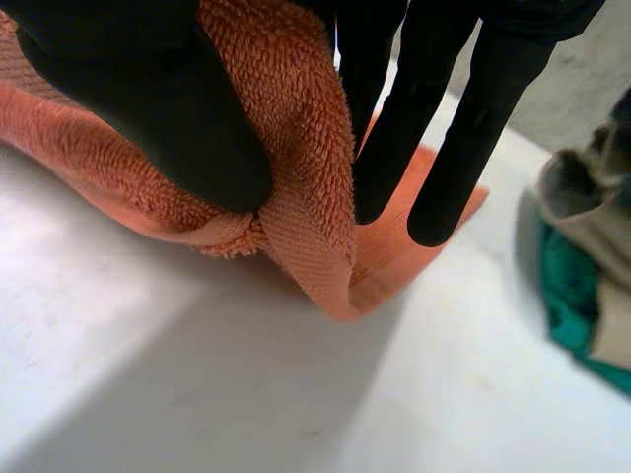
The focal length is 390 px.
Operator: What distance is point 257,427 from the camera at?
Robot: 0.130 m
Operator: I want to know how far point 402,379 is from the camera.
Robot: 0.167 m
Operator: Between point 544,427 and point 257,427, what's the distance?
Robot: 0.137 m
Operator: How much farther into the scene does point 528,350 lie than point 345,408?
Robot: 0.065 m
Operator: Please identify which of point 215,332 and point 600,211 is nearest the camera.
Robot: point 215,332
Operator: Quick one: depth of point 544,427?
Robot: 0.178 m
